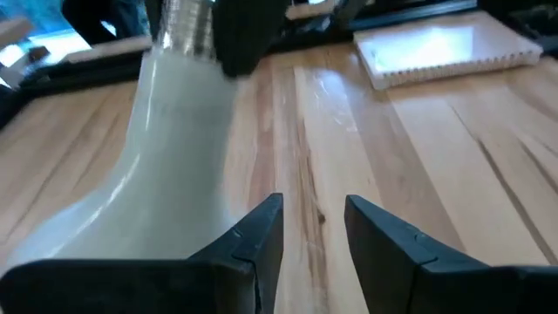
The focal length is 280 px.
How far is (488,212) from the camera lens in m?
0.20

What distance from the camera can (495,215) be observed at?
0.20 meters

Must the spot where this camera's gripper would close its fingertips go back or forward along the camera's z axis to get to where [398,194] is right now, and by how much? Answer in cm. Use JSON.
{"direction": "forward", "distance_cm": 11.7}

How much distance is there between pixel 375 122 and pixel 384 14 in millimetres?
218

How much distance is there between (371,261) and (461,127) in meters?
0.24

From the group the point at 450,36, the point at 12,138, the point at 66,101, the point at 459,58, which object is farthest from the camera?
the point at 66,101

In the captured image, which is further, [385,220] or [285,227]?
[285,227]

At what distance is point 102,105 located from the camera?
412 millimetres

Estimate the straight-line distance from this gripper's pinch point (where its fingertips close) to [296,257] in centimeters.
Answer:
11.0

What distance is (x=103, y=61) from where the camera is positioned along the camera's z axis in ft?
1.59

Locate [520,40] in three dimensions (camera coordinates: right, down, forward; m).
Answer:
(0.271, -0.135, 0.317)

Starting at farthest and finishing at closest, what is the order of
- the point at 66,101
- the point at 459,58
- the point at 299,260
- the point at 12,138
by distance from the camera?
the point at 66,101, the point at 12,138, the point at 459,58, the point at 299,260

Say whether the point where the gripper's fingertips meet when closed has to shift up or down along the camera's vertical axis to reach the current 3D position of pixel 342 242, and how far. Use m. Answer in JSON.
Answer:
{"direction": "down", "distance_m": 0.042}

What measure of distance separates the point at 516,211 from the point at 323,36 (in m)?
0.32

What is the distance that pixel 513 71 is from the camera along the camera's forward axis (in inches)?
11.89

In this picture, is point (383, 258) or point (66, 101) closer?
point (383, 258)

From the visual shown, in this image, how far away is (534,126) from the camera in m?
0.25

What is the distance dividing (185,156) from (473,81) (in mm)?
334

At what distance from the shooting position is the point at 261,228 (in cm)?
7.6

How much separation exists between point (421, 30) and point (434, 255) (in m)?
0.39

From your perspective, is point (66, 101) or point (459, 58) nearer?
point (459, 58)

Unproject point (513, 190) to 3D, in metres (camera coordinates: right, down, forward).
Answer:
(0.176, 0.024, 0.211)

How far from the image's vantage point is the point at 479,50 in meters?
0.32

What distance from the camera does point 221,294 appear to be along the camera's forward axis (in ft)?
0.14

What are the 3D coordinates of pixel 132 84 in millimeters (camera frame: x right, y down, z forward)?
(-232, -118, 439)

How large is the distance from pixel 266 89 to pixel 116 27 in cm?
209.2

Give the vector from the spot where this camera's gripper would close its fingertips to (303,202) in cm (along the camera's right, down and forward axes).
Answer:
(0.9, 1.7, 12.8)
